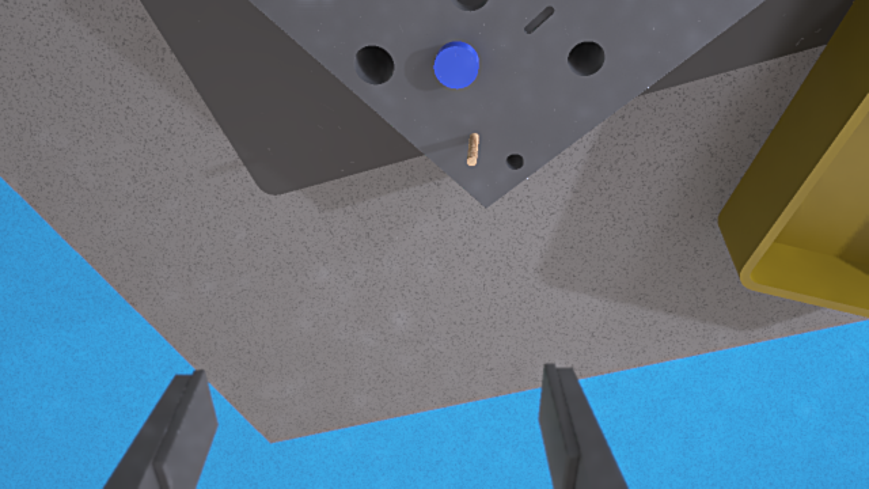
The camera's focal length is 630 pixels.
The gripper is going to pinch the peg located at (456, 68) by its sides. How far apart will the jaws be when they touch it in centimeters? 2.4
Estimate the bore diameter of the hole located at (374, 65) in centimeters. 2.4
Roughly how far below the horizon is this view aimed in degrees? 50
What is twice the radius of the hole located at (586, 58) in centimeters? 2.0
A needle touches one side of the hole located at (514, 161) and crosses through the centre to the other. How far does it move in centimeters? 1.1
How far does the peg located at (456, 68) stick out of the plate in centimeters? 0.7
